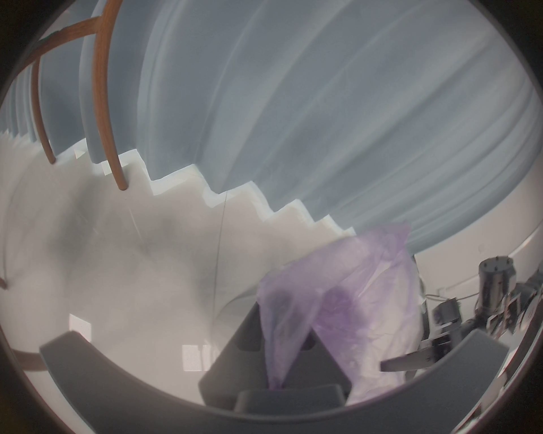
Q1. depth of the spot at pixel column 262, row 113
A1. around 24.7 cm

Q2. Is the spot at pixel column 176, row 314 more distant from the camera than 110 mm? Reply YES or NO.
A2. YES

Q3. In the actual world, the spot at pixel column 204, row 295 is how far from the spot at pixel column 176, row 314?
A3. around 7.5 cm

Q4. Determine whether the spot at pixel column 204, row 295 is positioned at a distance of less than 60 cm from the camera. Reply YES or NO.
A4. YES

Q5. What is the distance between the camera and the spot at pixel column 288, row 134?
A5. around 33.5 cm

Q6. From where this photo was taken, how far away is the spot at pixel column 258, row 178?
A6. around 44.6 cm

